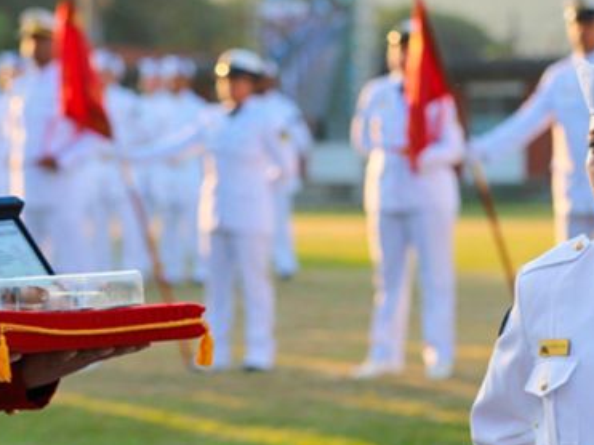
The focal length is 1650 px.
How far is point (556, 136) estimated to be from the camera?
1043 centimetres

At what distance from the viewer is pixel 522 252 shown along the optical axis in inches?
851

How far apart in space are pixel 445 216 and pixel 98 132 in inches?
95.6

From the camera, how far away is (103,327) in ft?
10.9

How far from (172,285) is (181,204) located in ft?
5.27

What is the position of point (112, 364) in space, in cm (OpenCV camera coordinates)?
(-133, 102, 1195)

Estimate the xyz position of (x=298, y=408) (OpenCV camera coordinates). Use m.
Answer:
(0.01, 1.07, 9.51)

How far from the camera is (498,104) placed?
46.1 m

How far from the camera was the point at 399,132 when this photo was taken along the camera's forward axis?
11.1 metres

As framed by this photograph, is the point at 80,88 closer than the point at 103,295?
No

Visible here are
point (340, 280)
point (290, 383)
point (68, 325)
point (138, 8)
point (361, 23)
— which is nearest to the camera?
point (68, 325)

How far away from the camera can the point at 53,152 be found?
468 inches

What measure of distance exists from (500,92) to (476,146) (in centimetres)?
3593

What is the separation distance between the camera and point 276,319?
47.7ft

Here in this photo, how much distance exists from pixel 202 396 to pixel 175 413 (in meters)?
0.66

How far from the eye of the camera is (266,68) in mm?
11814

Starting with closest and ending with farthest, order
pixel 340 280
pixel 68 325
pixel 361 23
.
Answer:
pixel 68 325
pixel 340 280
pixel 361 23

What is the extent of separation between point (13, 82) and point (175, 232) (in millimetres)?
6173

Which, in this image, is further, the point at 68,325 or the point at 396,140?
the point at 396,140

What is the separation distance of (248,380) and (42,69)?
2807 mm

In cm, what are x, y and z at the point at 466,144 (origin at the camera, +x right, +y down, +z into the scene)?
(112, -51, 1083)

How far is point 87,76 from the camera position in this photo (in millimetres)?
11219

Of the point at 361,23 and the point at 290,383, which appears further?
the point at 361,23
